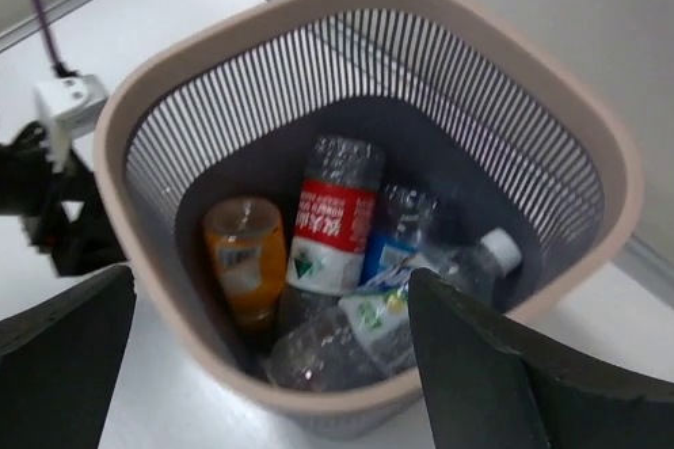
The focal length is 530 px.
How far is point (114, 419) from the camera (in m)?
0.519
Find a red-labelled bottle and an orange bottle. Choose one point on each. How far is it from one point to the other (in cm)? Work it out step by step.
Red-labelled bottle: at (335, 228), depth ≈ 42.3 cm
Orange bottle: at (246, 252), depth ≈ 41.5 cm
Difference across the image ≈ 7.3 cm
Depth difference = 42.3 - 41.5 = 0.8 cm
Distance = √(difference across the image² + depth difference²) = √(7.3² + 0.8²) = 7.3 cm
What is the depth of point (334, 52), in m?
0.385
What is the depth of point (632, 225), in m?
0.242
